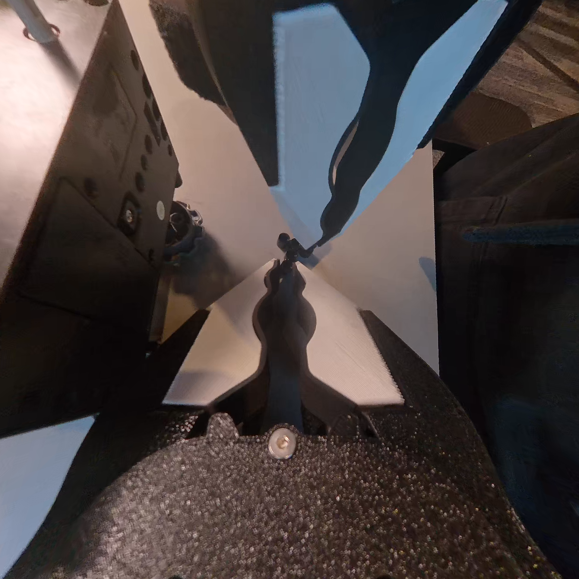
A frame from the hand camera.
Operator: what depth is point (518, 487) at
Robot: About 12.7 centimetres
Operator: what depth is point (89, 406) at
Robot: About 6.1 centimetres
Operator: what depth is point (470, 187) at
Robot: About 20.4 centimetres
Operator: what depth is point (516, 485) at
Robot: About 12.8 centimetres
